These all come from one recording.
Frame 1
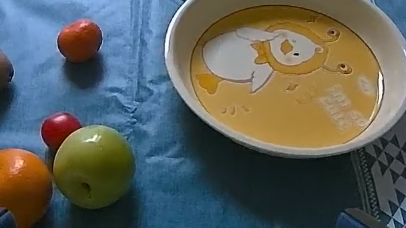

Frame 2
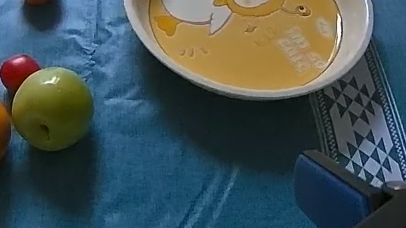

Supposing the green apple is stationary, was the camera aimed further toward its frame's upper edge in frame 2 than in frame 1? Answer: No.
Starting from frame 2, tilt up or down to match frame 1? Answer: Up.
